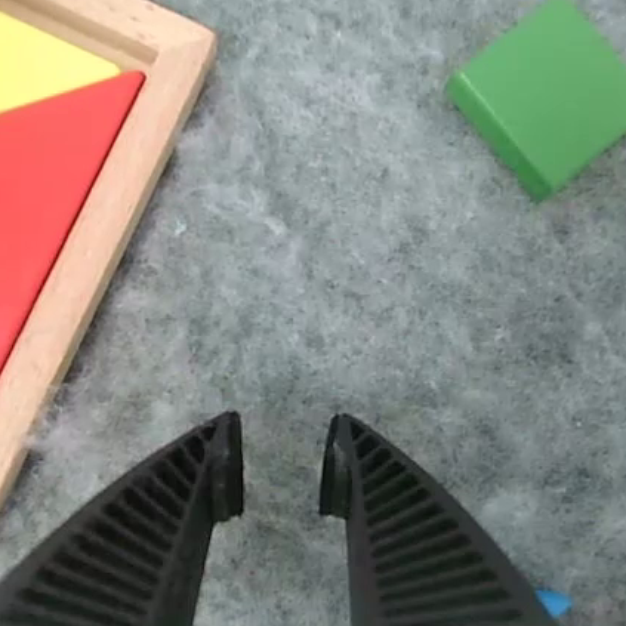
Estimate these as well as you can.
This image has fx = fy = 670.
Prompt: Do you know how wide the green square is? Measure in metres. Leave out the unit.
Response: 0.037

Prompt: From the camera, how far is the green square? Measure in metres. Leave out the unit.
Response: 0.155

